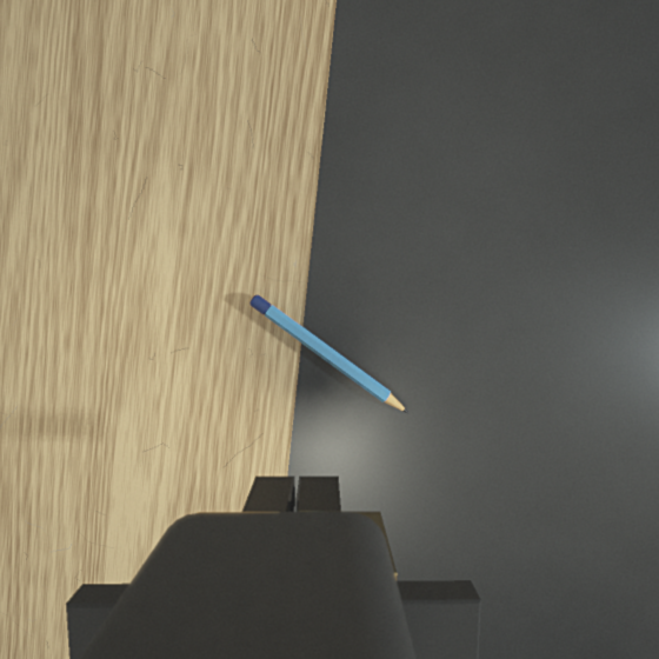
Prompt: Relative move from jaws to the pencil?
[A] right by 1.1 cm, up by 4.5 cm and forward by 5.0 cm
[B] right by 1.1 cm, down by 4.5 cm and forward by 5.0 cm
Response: [A]

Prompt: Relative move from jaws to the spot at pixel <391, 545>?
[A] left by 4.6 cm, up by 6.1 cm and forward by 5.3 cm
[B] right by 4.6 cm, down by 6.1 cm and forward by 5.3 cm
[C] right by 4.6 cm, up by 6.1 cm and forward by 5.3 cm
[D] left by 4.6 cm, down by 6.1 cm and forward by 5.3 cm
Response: [B]

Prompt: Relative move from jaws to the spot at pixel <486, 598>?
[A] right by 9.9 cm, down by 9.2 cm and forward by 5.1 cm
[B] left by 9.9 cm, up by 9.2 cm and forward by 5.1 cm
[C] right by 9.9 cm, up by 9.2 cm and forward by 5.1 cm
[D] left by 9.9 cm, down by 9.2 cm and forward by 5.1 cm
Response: [A]

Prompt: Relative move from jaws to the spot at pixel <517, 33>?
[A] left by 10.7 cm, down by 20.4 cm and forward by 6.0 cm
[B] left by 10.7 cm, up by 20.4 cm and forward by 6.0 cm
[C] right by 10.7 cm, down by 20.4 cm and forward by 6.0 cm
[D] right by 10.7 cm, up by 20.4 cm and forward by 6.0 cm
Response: [D]

